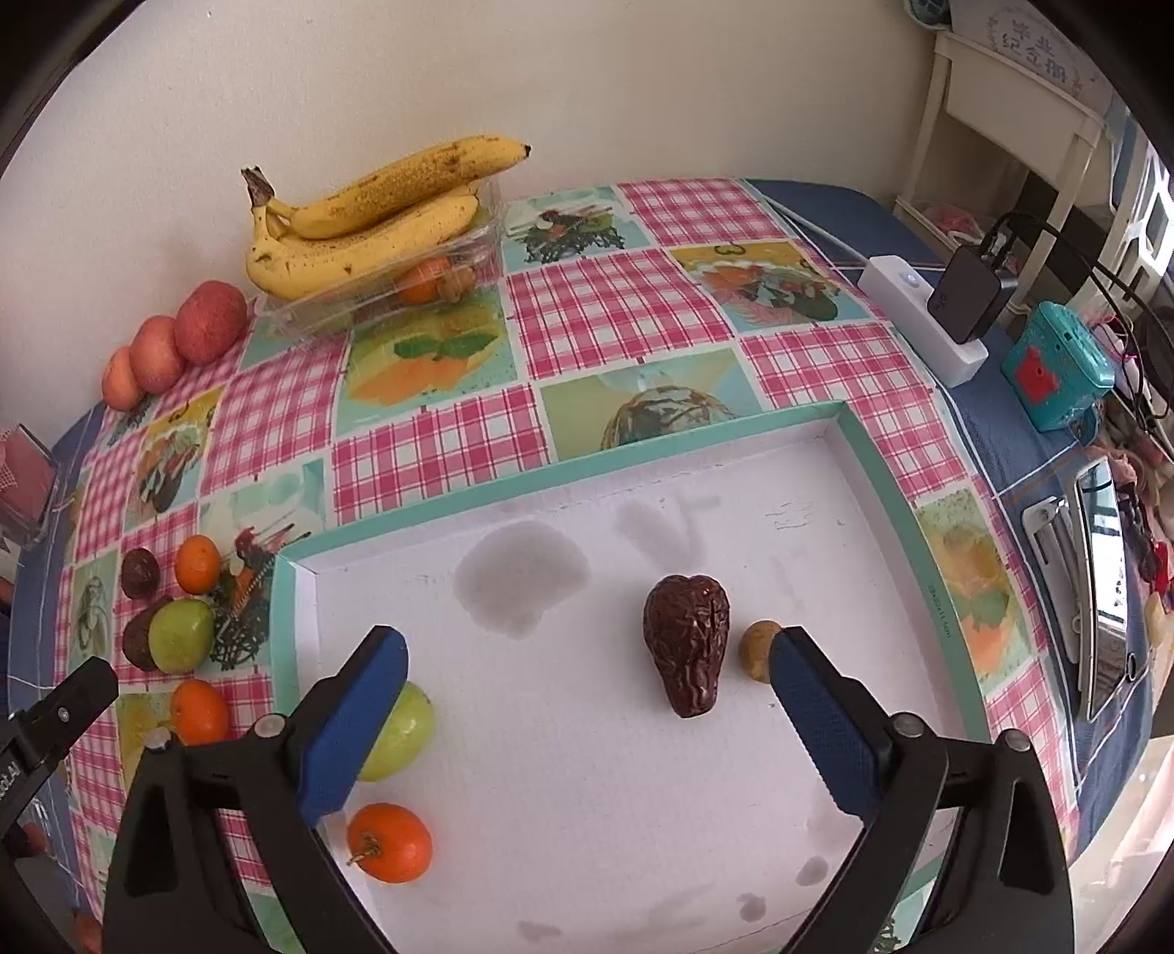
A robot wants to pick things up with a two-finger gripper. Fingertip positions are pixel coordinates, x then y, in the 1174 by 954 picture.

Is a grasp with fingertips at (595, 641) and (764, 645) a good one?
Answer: Yes

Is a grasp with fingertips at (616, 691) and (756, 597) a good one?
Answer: Yes

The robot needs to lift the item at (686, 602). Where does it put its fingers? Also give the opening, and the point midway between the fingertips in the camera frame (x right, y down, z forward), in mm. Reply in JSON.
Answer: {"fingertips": [[613, 649], [747, 649]], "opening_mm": 53, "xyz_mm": [37, 56, 164]}

